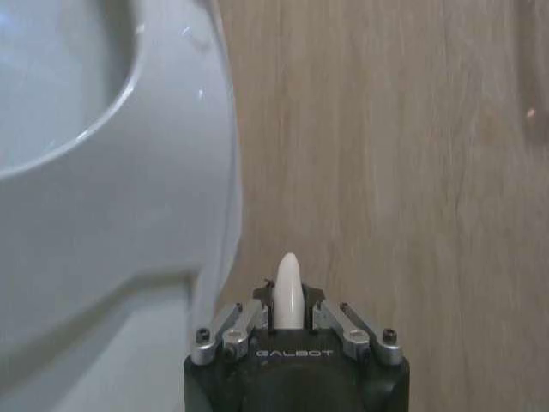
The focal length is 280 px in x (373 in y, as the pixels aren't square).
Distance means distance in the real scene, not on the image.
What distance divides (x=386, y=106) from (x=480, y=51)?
13.1 cm

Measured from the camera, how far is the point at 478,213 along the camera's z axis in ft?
1.219

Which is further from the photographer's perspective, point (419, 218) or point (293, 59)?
point (293, 59)

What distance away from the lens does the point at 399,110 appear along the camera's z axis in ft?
1.430

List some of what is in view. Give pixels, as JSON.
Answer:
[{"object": "toilet brush", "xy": [288, 291]}]

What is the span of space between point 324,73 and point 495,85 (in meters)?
0.257

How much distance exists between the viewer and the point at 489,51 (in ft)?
1.243

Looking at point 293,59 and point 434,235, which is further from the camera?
point 293,59

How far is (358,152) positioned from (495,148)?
18.3 centimetres

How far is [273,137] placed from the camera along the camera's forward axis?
0.560 meters

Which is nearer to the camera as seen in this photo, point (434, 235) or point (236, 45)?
point (434, 235)

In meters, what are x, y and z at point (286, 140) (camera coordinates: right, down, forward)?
(0.020, -0.103, 0.542)

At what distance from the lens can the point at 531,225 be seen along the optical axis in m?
0.342

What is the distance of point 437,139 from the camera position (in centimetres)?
40.4

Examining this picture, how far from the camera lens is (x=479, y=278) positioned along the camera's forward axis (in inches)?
14.40

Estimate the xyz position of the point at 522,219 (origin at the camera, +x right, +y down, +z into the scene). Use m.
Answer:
(0.310, 0.008, 0.347)

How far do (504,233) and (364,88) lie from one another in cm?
25.4

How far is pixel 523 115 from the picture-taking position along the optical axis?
354mm
